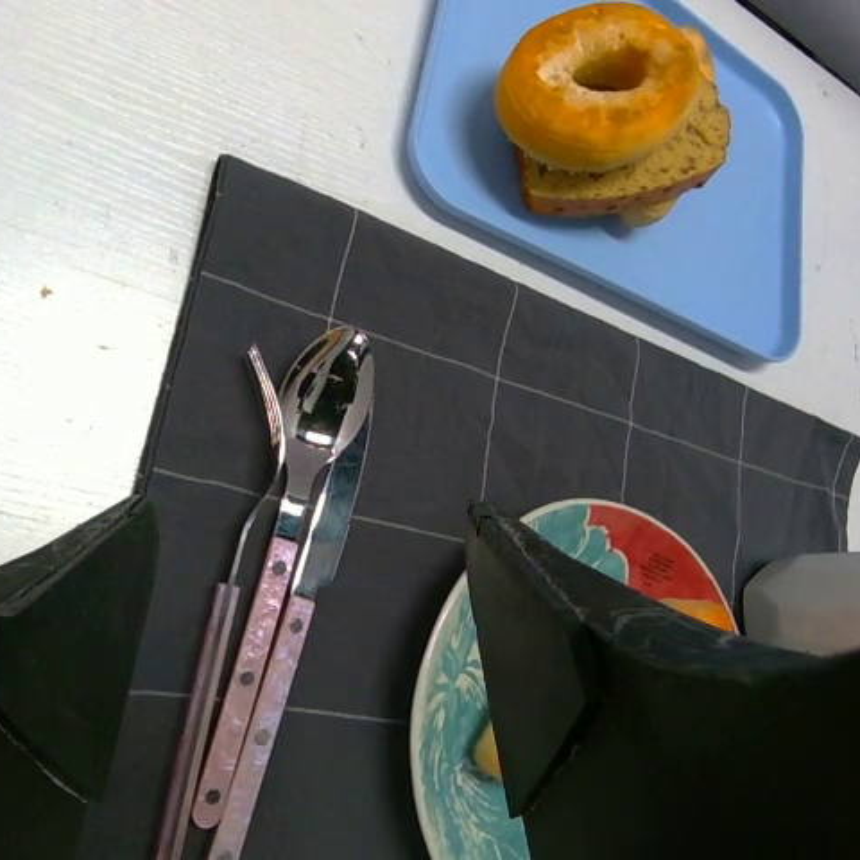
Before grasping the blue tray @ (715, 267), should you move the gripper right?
yes
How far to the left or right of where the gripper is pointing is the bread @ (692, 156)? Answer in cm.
19.2 cm right to line up with the bread @ (692, 156).
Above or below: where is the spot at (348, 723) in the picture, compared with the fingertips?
The spot at (348, 723) appears below the fingertips in the picture.
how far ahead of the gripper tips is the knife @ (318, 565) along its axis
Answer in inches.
2.7 in ahead.
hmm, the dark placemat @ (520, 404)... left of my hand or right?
Right for the dark placemat @ (520, 404).
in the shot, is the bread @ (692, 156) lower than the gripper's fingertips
No.
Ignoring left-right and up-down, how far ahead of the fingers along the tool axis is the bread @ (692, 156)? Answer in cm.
26.7 cm in the pointing direction.
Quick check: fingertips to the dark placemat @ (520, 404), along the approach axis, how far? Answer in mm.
Roughly 168 mm.
